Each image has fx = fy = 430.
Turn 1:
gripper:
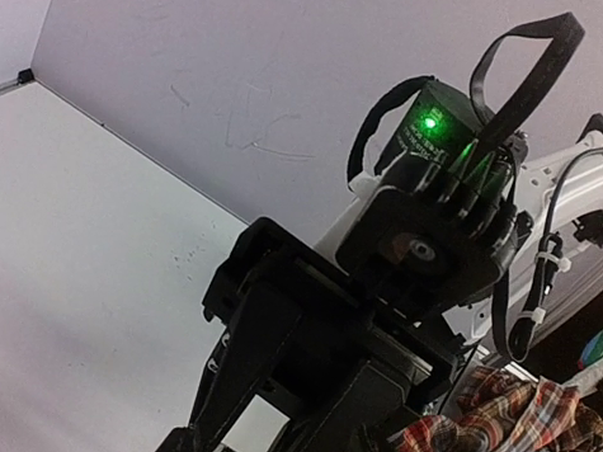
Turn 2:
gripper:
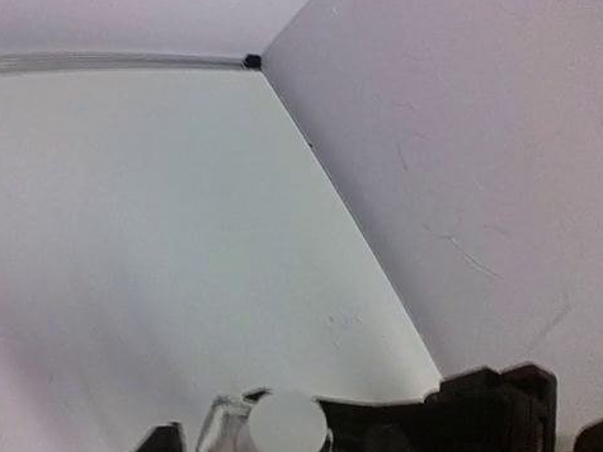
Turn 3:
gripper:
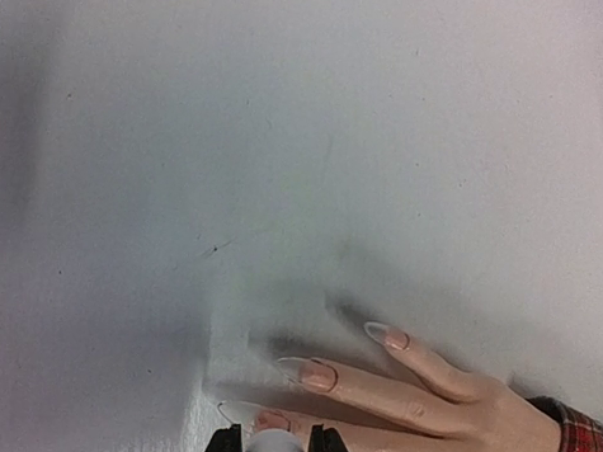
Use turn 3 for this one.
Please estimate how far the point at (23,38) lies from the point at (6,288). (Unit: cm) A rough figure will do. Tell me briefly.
About 9 cm apart.
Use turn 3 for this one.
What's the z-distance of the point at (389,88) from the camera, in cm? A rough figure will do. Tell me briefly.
20 cm from the camera.
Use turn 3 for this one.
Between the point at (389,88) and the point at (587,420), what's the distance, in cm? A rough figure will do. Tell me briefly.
Around 23 cm, point to point.
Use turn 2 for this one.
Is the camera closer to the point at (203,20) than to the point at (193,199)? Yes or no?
no
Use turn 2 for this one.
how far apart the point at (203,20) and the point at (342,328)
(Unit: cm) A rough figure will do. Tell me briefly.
Somewhere around 47 cm.
